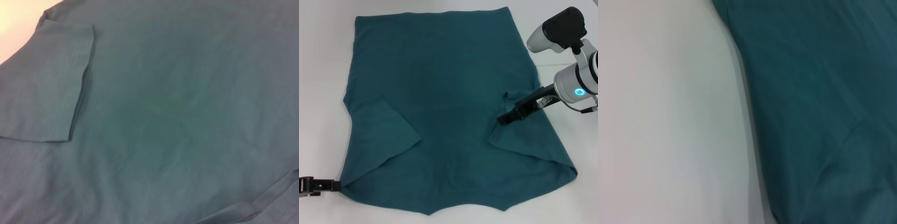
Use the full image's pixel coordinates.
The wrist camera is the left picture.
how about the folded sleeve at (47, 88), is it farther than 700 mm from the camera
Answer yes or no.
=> No
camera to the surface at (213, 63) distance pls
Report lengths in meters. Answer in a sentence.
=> From the lens, the surface at (213, 63) is about 0.374 m away.
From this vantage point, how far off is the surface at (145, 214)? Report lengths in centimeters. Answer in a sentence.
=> The estimated depth of the surface at (145, 214) from the camera is 27.3 cm.
